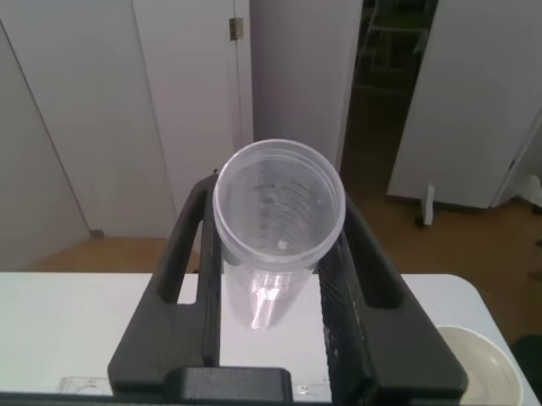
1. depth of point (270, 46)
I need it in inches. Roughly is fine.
40 inches
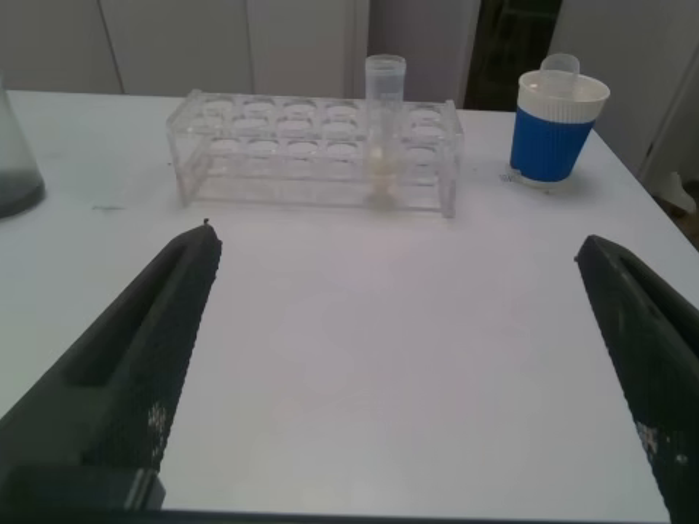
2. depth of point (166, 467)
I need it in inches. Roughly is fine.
9 inches
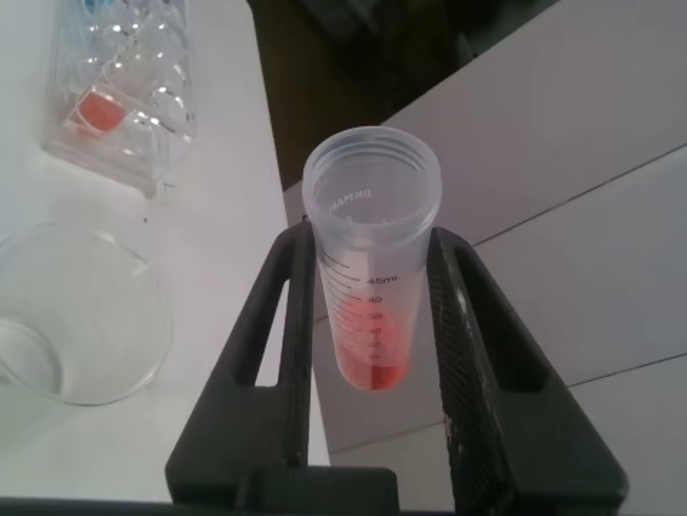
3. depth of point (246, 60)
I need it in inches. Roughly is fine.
24 inches
